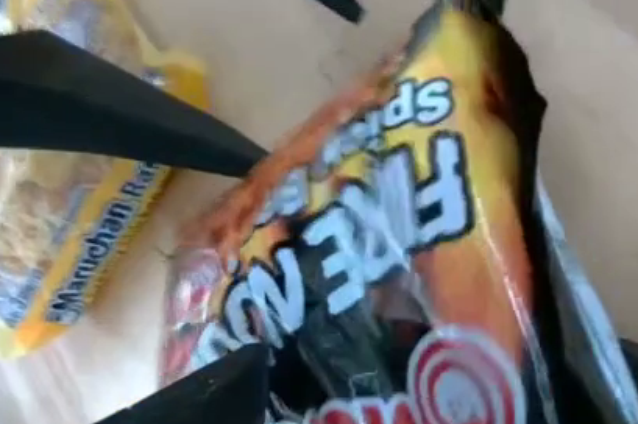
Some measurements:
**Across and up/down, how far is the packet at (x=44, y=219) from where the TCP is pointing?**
left 131 millimetres, up 13 millimetres

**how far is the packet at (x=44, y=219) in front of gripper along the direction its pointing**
about 79 millimetres

